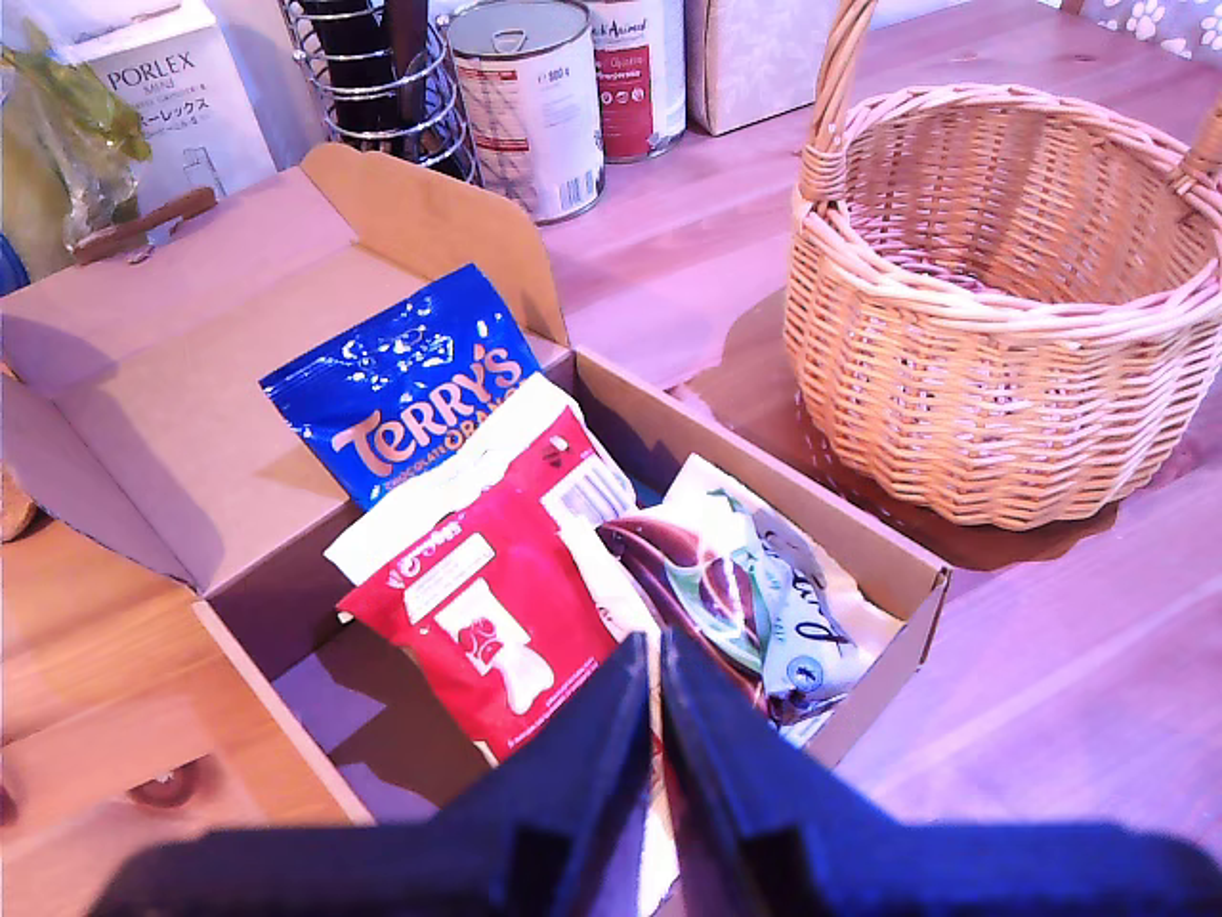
[request] Which half of the photo should I crop off to keep the woven basket at (1003, 377), left or right?
[reply] left
[request] Would cropping away the left half of this picture keep the shiny blue bag at (384, 400) in view?
[reply] no
[request] To drag the shiny blue bag at (384, 400) toward the centre of the photo, which way should it be pulled, left or right?
[reply] right
